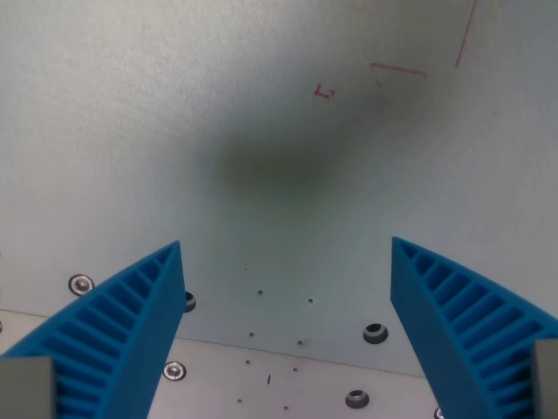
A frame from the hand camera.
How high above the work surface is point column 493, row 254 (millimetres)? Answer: Roughly 0 millimetres.
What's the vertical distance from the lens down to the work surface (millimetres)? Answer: Roughly 326 millimetres.
